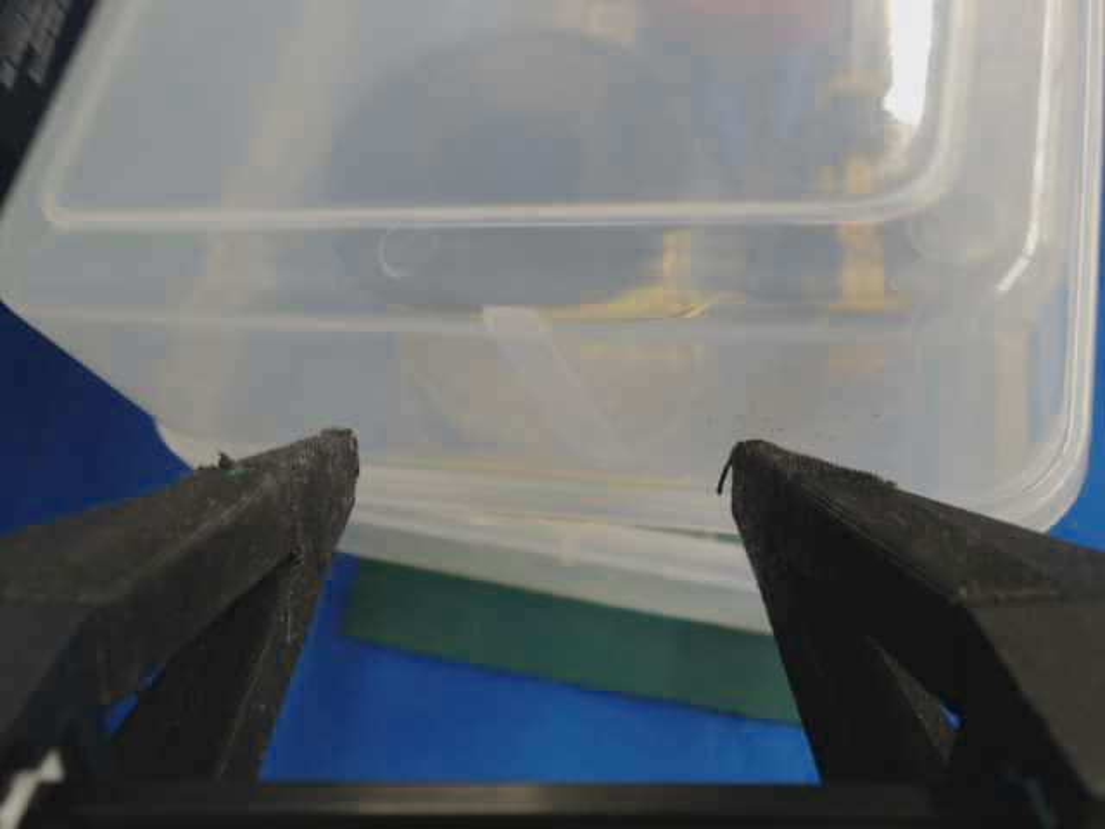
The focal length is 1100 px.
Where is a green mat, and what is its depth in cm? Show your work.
Position in the image: (570, 631)
Edges: (566, 683), (581, 602)
Size in pixels = √((581 − 566)² + (683 − 602)²) = 82 px
Actual size ≈ 2.2 cm
Distance = focal length × actual size / size in pixels = 1100 × 2.2 / 82 = 29.5 cm
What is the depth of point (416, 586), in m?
0.303
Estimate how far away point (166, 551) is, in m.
0.105
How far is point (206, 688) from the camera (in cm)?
13.0
